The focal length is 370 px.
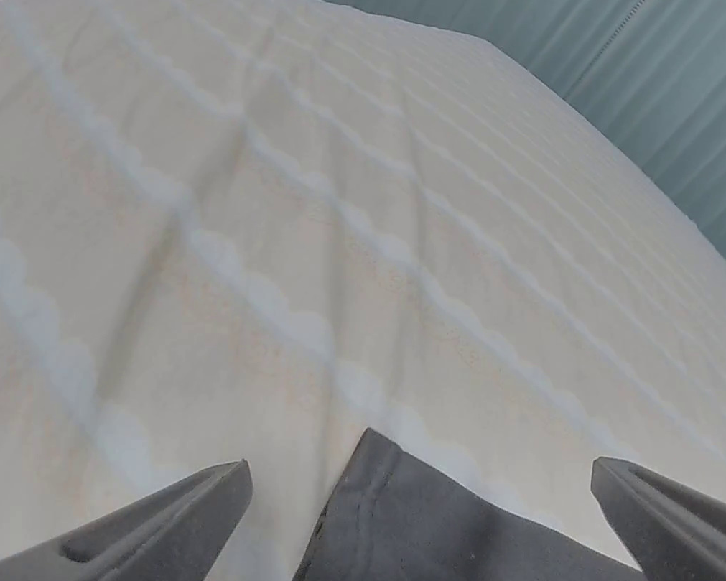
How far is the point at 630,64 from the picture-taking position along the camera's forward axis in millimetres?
996

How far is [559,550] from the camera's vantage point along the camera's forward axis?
0.121m

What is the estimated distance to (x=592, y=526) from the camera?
14.4 centimetres

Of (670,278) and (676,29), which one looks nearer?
(670,278)

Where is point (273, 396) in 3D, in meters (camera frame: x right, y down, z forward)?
(-0.033, 0.038, 0.133)

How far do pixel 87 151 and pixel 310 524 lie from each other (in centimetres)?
19.2

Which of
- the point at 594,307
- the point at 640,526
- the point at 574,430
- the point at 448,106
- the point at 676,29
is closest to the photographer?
the point at 640,526

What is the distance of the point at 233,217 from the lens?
173 mm

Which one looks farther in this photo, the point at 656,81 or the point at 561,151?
the point at 656,81

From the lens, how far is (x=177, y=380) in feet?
0.398

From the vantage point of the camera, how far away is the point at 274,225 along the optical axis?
0.594 feet

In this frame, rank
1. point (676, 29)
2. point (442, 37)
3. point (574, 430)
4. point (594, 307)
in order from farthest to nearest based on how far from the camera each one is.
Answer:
point (676, 29), point (442, 37), point (594, 307), point (574, 430)

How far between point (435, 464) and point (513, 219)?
22.3 cm

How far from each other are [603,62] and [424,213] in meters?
1.394

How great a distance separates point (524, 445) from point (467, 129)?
1.097 feet

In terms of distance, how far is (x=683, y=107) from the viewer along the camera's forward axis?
0.949 meters

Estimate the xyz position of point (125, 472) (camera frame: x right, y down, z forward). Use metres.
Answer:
(-0.073, 0.054, 0.098)

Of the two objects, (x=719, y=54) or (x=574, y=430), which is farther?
(x=719, y=54)

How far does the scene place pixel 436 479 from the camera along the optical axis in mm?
129

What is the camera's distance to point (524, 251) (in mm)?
270

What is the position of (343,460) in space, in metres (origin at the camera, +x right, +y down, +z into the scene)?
(-0.008, 0.061, 0.129)

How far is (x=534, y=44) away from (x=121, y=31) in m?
1.449

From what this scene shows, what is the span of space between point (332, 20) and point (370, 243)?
0.425 m
